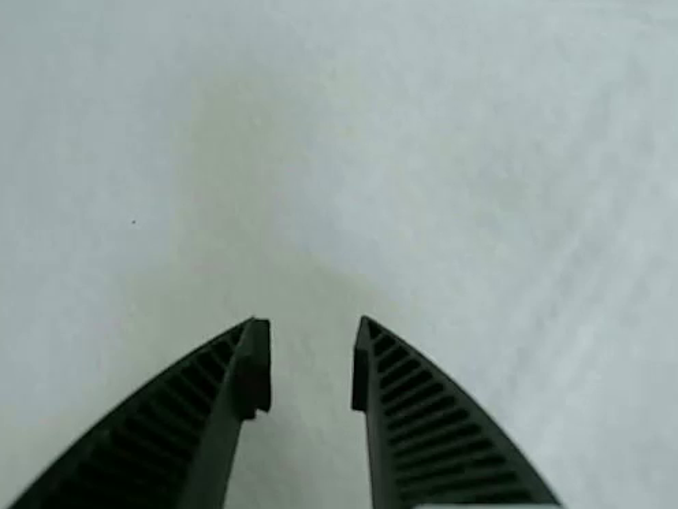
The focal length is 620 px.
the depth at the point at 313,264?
17.8 cm
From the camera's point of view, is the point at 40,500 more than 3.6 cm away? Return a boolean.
true
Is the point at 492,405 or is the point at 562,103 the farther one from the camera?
the point at 562,103
